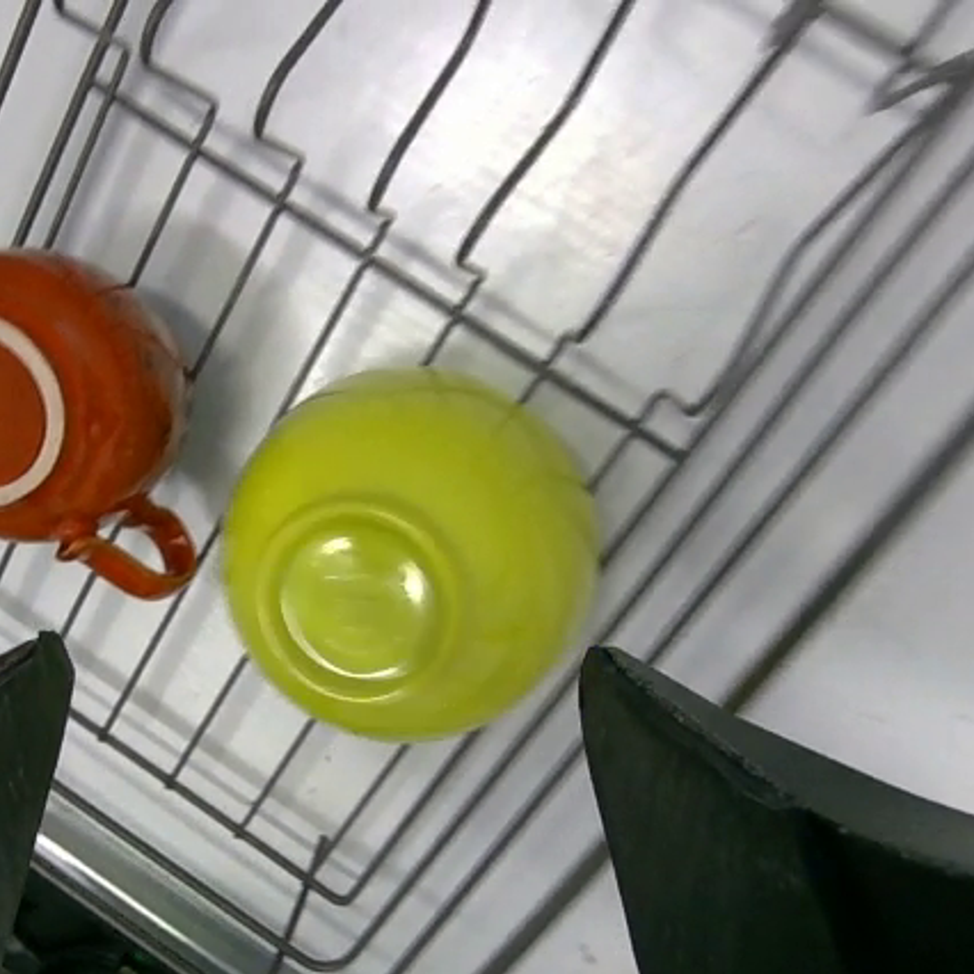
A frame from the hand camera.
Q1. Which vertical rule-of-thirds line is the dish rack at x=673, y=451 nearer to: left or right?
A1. Right

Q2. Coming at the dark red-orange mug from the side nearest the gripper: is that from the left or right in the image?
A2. Right

